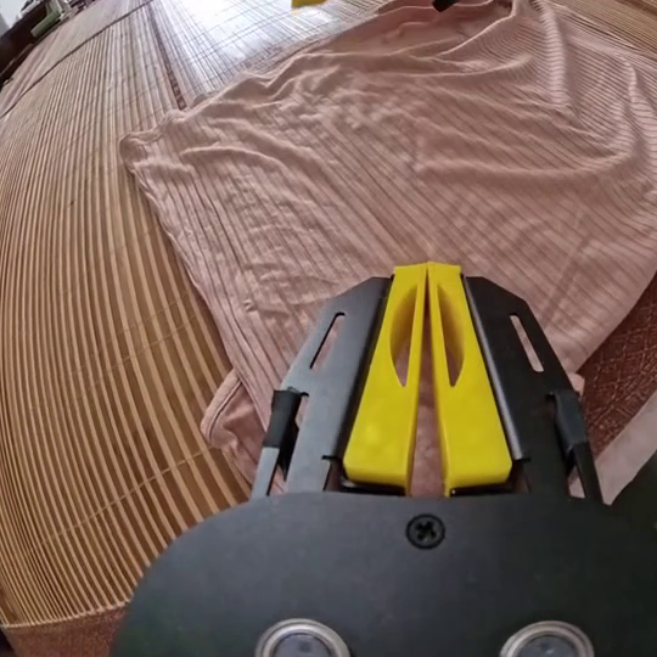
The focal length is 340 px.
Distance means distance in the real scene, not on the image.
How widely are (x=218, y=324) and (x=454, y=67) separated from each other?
352mm

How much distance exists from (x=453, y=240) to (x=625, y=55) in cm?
42.0

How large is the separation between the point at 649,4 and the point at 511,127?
0.59 meters

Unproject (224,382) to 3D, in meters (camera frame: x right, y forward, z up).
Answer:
(-0.072, 0.239, -0.038)

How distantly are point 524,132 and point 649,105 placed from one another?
0.19 m

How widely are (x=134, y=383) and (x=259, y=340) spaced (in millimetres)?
127

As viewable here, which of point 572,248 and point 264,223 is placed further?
point 264,223

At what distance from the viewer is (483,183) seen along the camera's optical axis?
0.24 metres

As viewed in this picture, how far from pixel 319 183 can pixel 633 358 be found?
0.28m

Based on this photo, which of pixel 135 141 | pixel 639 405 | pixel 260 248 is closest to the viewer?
pixel 639 405

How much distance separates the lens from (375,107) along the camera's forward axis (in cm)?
29.1

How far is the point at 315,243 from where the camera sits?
10.14 inches

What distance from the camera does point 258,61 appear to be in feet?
1.25

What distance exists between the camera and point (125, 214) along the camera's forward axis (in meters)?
0.34

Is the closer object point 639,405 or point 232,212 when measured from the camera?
point 639,405

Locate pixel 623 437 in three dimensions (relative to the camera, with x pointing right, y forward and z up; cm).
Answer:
(19.0, 17.1, -8.5)

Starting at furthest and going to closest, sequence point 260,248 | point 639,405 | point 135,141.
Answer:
point 135,141 > point 260,248 > point 639,405

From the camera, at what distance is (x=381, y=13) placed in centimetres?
36.2

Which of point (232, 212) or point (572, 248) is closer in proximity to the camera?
point (572, 248)

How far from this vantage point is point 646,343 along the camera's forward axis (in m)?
0.17

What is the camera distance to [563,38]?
10.77 inches

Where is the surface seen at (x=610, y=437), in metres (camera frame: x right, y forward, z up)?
(0.175, 0.170, -0.081)

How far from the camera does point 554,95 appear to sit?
24.9cm
